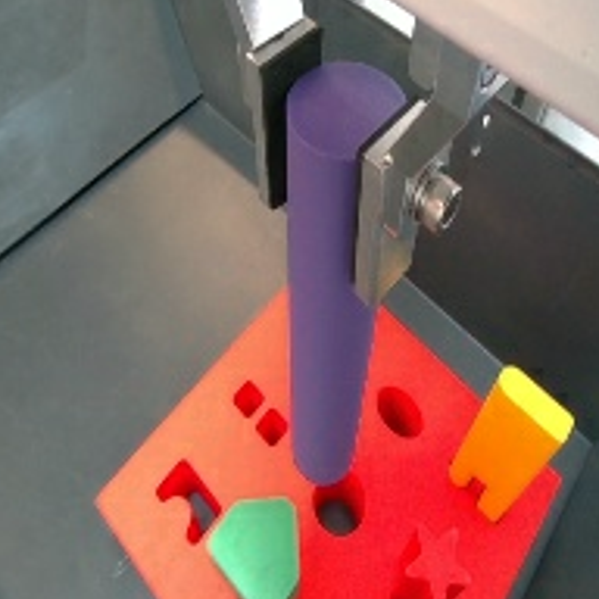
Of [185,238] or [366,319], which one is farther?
[185,238]

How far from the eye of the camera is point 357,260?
0.140m

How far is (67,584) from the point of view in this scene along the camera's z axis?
1.150 feet

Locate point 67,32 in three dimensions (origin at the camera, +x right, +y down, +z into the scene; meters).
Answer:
(-0.242, -0.208, 0.513)

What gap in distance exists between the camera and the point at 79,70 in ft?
1.702

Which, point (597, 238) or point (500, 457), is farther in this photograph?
point (597, 238)

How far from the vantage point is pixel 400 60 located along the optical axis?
0.403 metres

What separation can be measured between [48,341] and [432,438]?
0.339 meters

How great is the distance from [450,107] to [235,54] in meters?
0.442

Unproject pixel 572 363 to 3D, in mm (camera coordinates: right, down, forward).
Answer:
(221, 39, 387)

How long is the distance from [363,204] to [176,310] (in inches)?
14.03

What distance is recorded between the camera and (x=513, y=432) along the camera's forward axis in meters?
0.264

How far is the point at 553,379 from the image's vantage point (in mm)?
406

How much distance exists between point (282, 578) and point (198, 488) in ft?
0.531

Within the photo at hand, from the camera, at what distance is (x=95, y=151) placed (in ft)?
1.719

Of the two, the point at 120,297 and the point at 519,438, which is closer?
the point at 519,438

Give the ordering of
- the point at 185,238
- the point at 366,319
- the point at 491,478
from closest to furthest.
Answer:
the point at 366,319 → the point at 491,478 → the point at 185,238

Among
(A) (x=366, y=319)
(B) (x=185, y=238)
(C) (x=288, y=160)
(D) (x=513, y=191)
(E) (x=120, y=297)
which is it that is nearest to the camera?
(C) (x=288, y=160)

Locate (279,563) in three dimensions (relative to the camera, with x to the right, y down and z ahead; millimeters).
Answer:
(-9, 88, 214)

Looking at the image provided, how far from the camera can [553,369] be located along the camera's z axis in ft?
1.318

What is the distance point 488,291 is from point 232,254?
242mm

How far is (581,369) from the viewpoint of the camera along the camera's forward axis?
15.05 inches

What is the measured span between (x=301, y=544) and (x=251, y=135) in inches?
13.94
